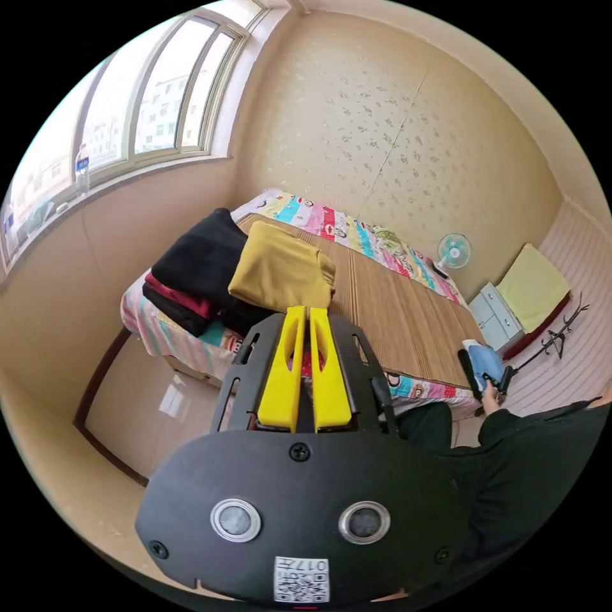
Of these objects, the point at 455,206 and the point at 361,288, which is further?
the point at 455,206

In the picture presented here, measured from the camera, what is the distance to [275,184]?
1.82 metres

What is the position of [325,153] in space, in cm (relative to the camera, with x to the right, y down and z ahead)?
(18.7, -175.8, 152.1)

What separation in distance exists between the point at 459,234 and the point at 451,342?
1.48 m

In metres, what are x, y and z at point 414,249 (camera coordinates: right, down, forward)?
(1.462, -0.879, 2.150)

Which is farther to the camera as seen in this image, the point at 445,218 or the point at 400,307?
the point at 445,218

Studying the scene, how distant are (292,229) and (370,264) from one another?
64.6 cm

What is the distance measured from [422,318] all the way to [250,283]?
3.780 feet

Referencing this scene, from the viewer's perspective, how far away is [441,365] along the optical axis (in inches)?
32.92

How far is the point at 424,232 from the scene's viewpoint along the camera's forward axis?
1952mm

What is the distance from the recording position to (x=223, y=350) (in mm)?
508

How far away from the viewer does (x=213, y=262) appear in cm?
45.2

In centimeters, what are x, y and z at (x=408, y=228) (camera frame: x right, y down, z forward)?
(129.4, -109.6, 197.2)

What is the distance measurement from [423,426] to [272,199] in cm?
212.8

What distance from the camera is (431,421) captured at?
0.65 metres

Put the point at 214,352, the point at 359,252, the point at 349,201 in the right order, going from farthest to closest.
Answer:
the point at 349,201 > the point at 359,252 > the point at 214,352

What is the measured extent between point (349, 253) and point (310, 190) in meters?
1.18

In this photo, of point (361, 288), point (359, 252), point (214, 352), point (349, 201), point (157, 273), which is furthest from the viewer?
point (349, 201)

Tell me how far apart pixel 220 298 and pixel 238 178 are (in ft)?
7.29

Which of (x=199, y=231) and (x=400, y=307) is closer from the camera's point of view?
(x=199, y=231)

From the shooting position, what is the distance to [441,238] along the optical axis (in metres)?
1.94

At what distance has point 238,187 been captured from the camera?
1.85 metres

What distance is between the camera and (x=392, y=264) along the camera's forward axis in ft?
4.89
